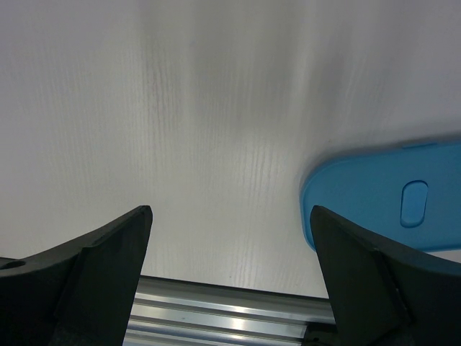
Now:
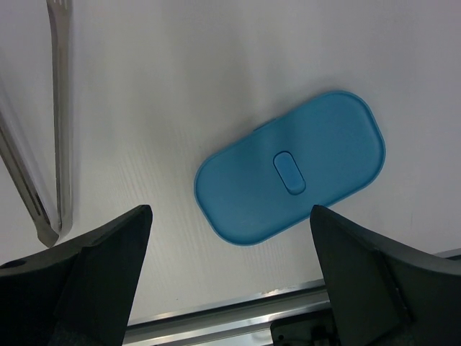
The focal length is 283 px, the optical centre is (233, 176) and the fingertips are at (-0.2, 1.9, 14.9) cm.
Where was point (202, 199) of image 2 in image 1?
[307, 200]
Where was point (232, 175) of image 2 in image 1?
[351, 186]
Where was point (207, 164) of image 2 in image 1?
[332, 164]
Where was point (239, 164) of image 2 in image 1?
[365, 178]
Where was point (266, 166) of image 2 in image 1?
[392, 190]
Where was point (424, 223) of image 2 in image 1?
out of view
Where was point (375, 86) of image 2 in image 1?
out of view
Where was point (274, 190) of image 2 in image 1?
[386, 216]
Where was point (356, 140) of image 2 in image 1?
out of view
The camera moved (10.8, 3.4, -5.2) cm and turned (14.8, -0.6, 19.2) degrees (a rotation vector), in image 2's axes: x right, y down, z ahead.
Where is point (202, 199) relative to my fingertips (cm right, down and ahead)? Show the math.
Same point in image 1: (307, 200)
Lens distortion: small
Corrected for the turn = (307, 200) rotated by (-14.8, 0.6, -19.2) degrees = (330, 247)
Disparity in x = 330 − 202 = 128 px
Pixels from centre = 330 − 233 = 97 px
Depth = (focal length × move right − pixels from centre × move ahead) ÷ disparity = (283 × 10.8 − 97 × (-5.2)) ÷ 128 = (3056.4 − (-504.4)) ÷ 128 = 3560.8 ÷ 128 = 27.8 cm
Right of the camera = (x − centre x) × depth ÷ focal length = (202 − 233) × 27.8 ÷ 283 = -3.0 cm
Down from the camera = (y − centre y) × depth ÷ focal length = (199 − 176) × 27.8 ÷ 283 = 2.3 cm
Offset = (right, down, depth) − fingertips = (-3.0, 2.3, 27.8) − (-0.2, 1.9, 14.9) = (-2.8, 0.4, 12.9) cm
Is that point where the fingertips would close? no
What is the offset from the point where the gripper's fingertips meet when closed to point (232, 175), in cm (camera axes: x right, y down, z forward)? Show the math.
Same point in image 1: (351, 186)
Lens distortion: small
Corrected for the turn = (351, 186) rotated by (-14.8, 0.6, -19.2) degrees = (366, 218)
Disparity in x = 366 − 232 = 134 px
Pixels from centre = 366 − 233 = 133 px
Depth = (focal length × move right − pixels from centre × move ahead) ÷ disparity = (283 × 10.8 − 133 × (-5.2)) ÷ 134 = (3056.4 − (-691.6)) ÷ 134 = 3748 ÷ 134 = 28.0 cm
Right of the camera = (x − centre x) × depth ÷ focal length = (232 − 233) × 28.0 ÷ 283 = -0.1 cm
Down from the camera = (y − centre y) × depth ÷ focal length = (175 − 176) × 28.0 ÷ 283 = -0.1 cm
Offset = (right, down, depth) − fingertips = (-0.1, -0.1, 28.0) − (-0.2, 1.9, 14.9) = (0.1, -2.0, 13.1) cm
Is that point where the fingertips would close? no
